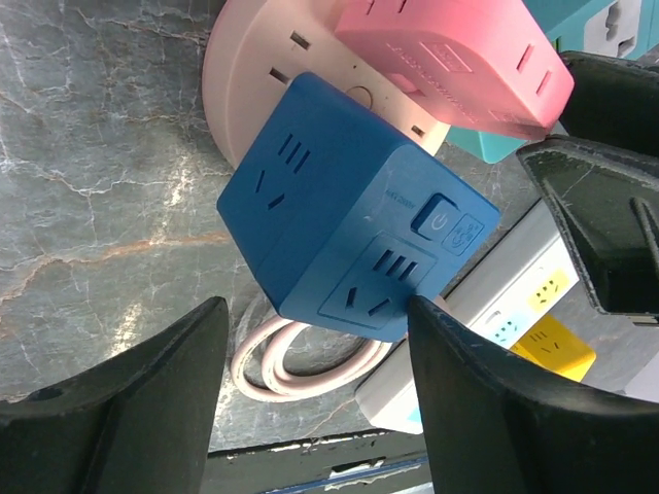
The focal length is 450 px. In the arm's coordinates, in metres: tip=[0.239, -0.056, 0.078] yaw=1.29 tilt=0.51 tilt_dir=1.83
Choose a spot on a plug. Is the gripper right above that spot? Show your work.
Plug: at (357, 221)
Spot straight below the gripper: (315, 304)
Gap right in the picture ~ 0.005 m
Gap up in the picture ~ 0.040 m
Picture right, in the arm's axes = (cos(yaw), sin(yaw)) = (cos(1.29), sin(1.29)) = (0.277, 0.961)
Picture up, in the arm's axes = (-sin(yaw), cos(yaw)) = (-0.961, 0.277)
Move = gap right * picture right + gap up * picture up = 0.005 * (0.277, 0.961) + 0.040 * (-0.961, 0.277) = (-0.037, 0.016) m
Target = tip + move = (0.239, -0.056) + (-0.037, 0.016) = (0.202, -0.040) m
Length of the move = sqrt((-0.037)**2 + 0.016**2) = 0.040 m
Lined up (within 0.02 m)? 0.040 >= 0.02, so no
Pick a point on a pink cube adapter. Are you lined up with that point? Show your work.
Pink cube adapter: at (463, 51)
Spot straight below the gripper: (315, 304)
Gap right in the picture ~ 0.037 m
Gap up in the picture ~ 0.077 m
Picture right, in the arm's axes = (cos(yaw), sin(yaw)) = (cos(1.29), sin(1.29)) = (0.277, 0.961)
Picture up, in the arm's axes = (-sin(yaw), cos(yaw)) = (-0.961, 0.277)
Move = gap right * picture right + gap up * picture up = 0.037 * (0.277, 0.961) + 0.077 * (-0.961, 0.277) = (-0.064, 0.057) m
Target = tip + move = (0.239, -0.056) + (-0.064, 0.057) = (0.175, 0.001) m
Length of the move = sqrt((-0.064)**2 + 0.057**2) = 0.086 m
Lined up (within 0.02 m)? 0.086 >= 0.02, so no
